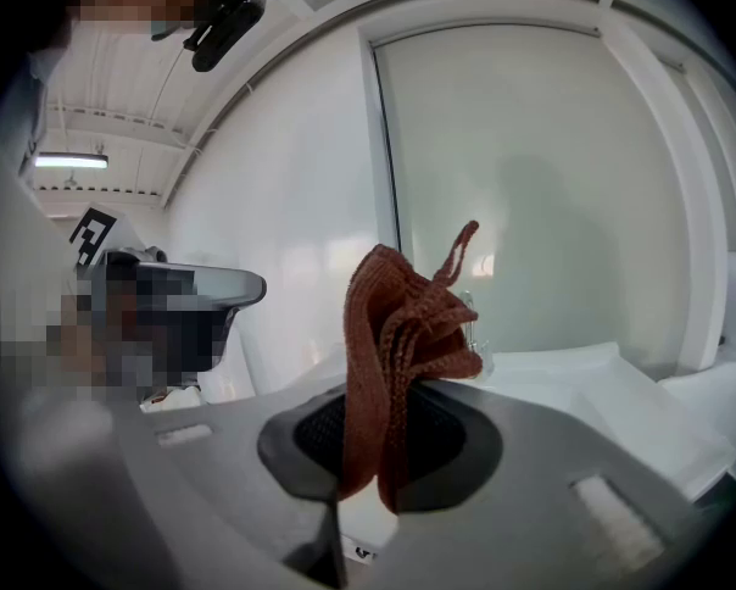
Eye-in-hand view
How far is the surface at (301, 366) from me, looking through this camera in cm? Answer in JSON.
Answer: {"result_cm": 85.4}
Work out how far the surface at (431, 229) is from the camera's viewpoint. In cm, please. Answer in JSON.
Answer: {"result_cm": 64.5}
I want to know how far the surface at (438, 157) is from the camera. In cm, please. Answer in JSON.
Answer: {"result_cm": 58.5}
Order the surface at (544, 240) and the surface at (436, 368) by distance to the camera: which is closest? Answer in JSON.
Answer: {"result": "surface at (436, 368)"}
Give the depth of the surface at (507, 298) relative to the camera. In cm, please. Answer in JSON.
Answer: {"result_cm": 55.4}
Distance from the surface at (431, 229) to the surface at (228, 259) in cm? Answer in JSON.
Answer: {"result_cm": 129.2}
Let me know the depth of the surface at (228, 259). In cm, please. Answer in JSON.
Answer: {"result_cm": 109.6}
